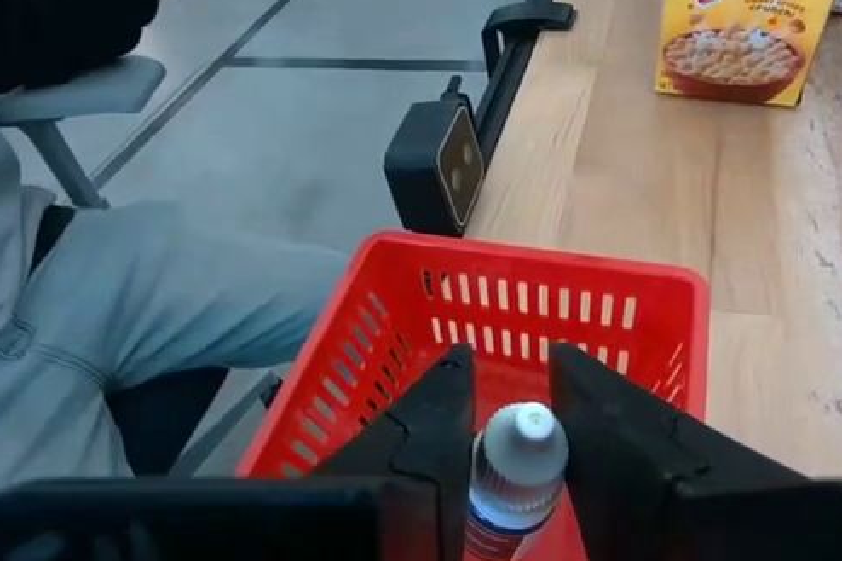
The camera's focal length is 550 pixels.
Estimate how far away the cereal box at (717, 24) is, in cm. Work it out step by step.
Actual size ~ 7.1 cm
Edges: (662, 19), (819, 35)
Apparent size = sqrt((819 - 662)**2 + (35 - 19)**2) = 158 px
Distance from the camera = focal length * actual size / apparent size = 550 * 7.1 / 158 = 24.7 cm
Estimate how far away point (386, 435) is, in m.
0.068
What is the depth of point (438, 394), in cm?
8.0
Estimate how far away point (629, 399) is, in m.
0.078
